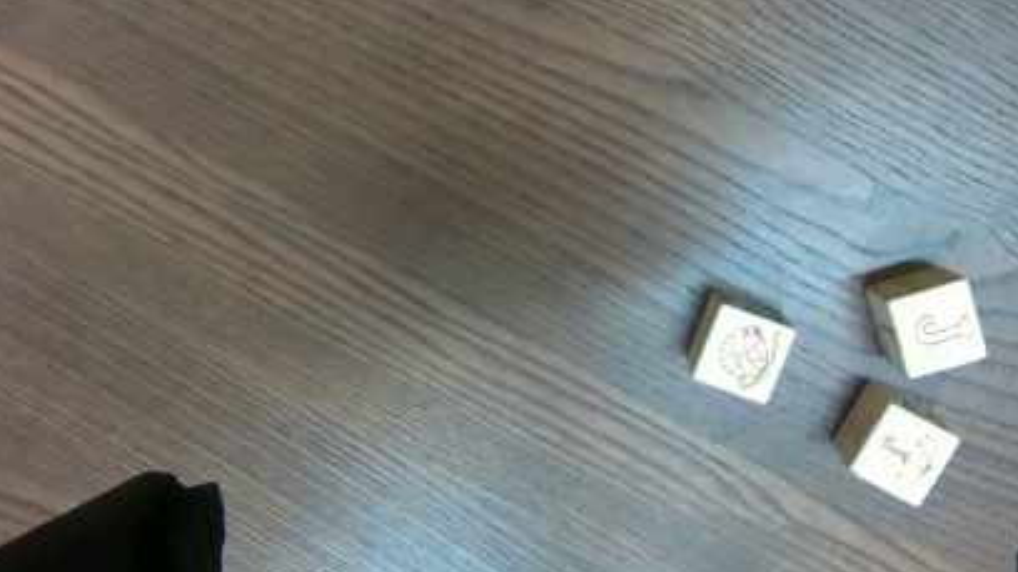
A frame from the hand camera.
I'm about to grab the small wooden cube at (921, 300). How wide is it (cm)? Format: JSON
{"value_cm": 3.3}
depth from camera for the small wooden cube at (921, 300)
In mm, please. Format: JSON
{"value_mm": 289}
